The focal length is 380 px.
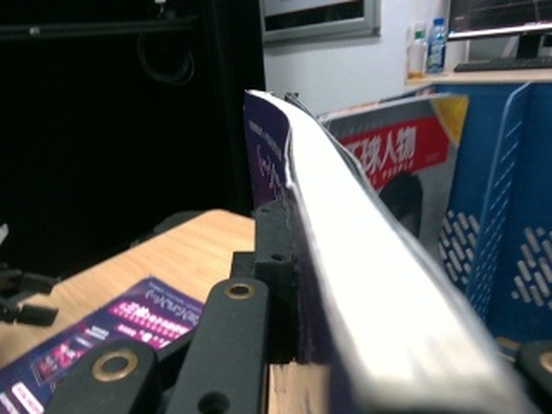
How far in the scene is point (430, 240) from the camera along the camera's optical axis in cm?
40.3

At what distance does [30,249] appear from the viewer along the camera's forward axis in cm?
140.2

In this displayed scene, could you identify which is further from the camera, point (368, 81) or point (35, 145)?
point (368, 81)

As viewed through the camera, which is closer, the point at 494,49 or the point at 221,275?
the point at 221,275

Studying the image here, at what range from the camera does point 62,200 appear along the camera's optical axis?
1.45 metres

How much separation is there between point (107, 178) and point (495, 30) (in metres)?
1.72

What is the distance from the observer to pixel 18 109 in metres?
1.24

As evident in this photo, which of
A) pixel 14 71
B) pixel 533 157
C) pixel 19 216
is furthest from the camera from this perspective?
pixel 19 216

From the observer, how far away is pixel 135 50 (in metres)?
1.50

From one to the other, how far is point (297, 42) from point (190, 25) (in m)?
0.48

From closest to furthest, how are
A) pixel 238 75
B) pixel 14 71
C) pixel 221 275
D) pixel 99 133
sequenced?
pixel 221 275
pixel 14 71
pixel 99 133
pixel 238 75

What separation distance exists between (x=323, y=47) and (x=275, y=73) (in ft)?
0.98

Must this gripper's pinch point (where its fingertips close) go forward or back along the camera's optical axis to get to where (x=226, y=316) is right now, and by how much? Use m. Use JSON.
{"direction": "back", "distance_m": 0.044}

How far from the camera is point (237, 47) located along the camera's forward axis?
5.287ft

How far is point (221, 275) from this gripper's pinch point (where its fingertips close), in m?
0.49

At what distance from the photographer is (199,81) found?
1748 millimetres

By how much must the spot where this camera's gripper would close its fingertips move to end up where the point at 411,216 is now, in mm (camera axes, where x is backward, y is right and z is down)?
(-248, 123, 3)

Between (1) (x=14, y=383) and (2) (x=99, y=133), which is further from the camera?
(2) (x=99, y=133)

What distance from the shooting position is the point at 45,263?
4.807 feet

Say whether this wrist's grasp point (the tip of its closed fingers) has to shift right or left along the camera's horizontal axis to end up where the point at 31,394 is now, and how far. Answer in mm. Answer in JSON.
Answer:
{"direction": "left", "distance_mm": 254}

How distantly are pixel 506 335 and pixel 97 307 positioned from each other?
0.53 metres

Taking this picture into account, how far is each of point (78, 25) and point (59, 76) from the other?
0.632 feet

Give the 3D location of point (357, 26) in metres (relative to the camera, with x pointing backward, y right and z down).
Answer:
(-1.481, 0.323, -0.712)

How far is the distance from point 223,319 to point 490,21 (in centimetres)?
189.8

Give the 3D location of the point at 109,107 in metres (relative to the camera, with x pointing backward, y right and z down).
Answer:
(-1.487, -0.669, -0.399)

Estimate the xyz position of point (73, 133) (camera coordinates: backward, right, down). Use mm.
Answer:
(-1405, -772, -279)

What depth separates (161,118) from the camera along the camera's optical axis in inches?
65.96
